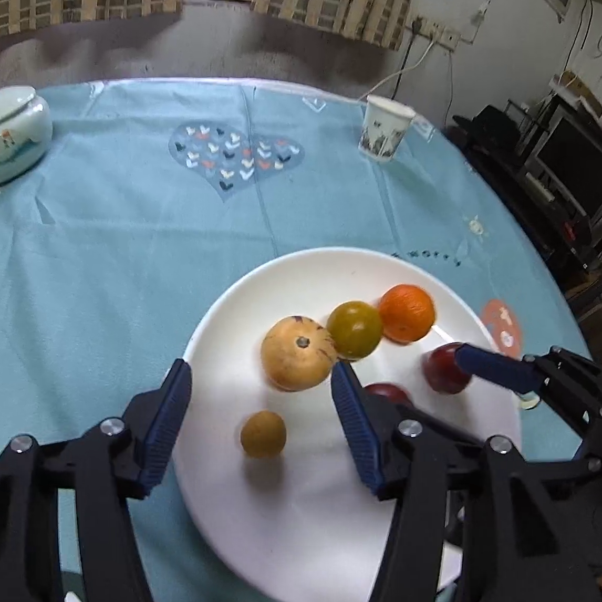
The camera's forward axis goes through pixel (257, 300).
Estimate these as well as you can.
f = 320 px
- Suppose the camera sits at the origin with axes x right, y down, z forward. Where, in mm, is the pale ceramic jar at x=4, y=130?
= [-262, -157, 226]
